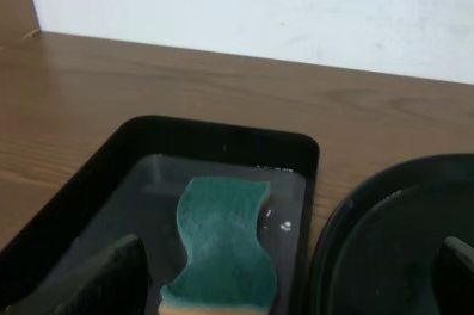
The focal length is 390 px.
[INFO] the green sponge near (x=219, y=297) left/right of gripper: Left.
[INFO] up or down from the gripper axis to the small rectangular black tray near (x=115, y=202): Down.
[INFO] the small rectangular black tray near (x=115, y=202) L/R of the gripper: Left.
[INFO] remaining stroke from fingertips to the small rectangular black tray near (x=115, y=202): 19.9 cm.
